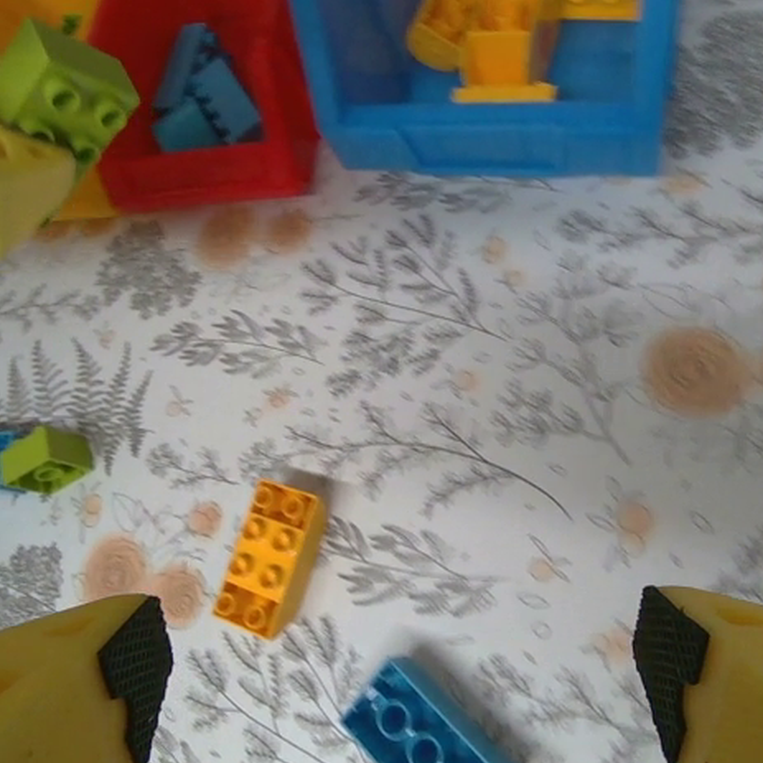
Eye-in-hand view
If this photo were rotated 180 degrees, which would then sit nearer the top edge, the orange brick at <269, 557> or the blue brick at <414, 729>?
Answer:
the blue brick
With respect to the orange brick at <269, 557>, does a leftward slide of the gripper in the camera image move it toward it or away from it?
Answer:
toward it
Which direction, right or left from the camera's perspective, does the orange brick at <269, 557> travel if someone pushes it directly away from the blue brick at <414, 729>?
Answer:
left
